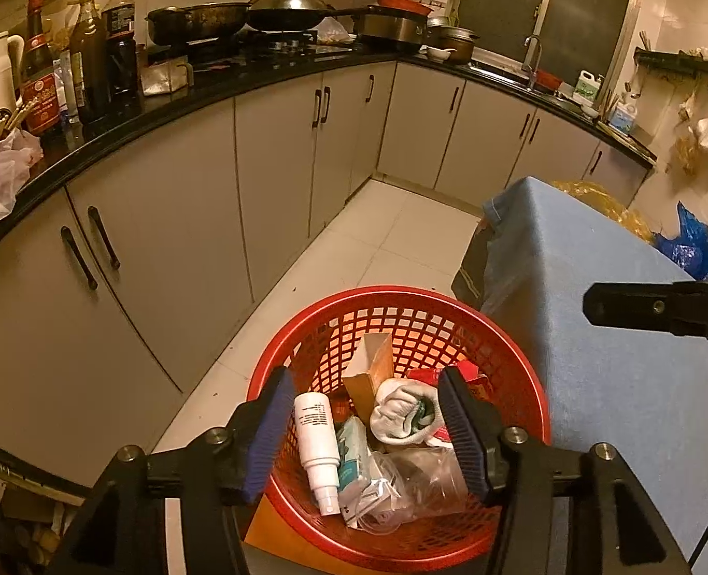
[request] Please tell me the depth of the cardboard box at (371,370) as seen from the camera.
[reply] 0.247 m.
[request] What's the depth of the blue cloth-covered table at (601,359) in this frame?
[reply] 0.234 m.
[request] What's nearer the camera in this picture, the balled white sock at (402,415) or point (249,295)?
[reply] The balled white sock at (402,415).
